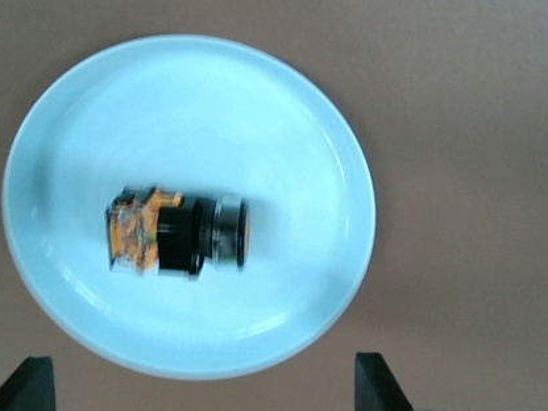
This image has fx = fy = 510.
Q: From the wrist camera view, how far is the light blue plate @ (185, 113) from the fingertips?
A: I estimate 13.1 cm.
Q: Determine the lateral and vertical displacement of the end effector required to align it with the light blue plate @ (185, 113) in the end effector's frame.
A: Move the gripper 1.7 cm left and 8.3 cm up.
